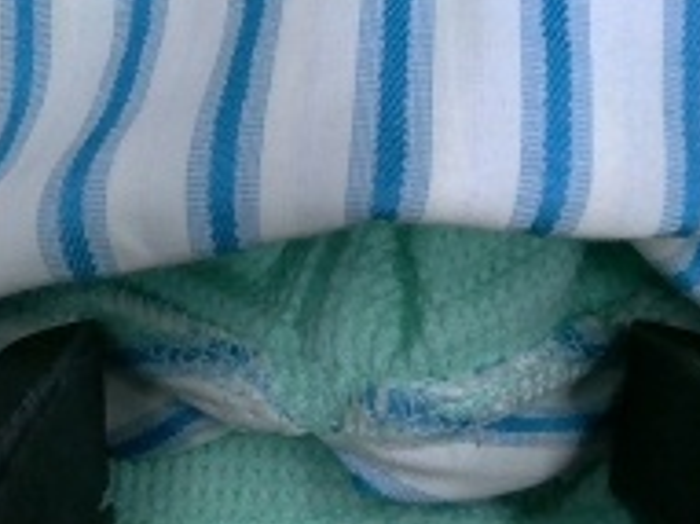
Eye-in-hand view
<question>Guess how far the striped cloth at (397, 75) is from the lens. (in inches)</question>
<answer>2.7 in</answer>
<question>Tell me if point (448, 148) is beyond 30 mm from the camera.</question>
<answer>yep</answer>
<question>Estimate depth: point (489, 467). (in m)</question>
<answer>0.087 m</answer>
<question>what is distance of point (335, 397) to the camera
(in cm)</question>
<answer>8.5 cm</answer>
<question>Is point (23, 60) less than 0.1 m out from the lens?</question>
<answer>yep</answer>
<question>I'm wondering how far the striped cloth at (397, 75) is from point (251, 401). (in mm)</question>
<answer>38 mm</answer>
